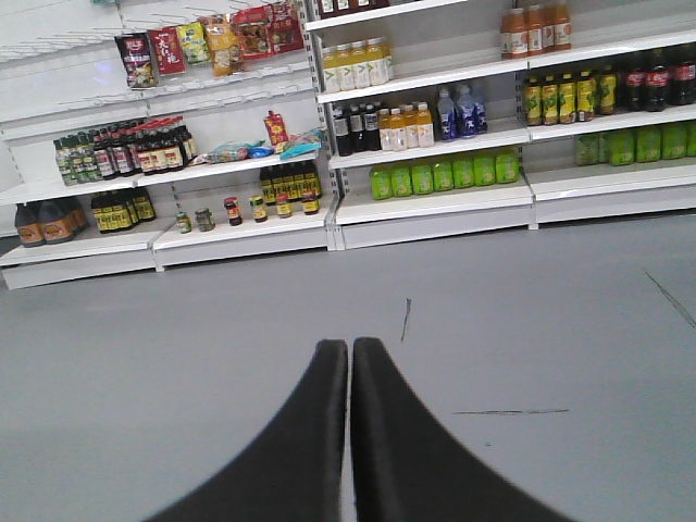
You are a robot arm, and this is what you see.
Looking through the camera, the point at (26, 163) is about 304 centimetres away.
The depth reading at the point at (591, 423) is 131 centimetres.
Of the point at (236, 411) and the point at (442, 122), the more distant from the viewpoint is the point at (442, 122).
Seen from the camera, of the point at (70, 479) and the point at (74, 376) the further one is the point at (74, 376).
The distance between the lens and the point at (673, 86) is 222 centimetres.
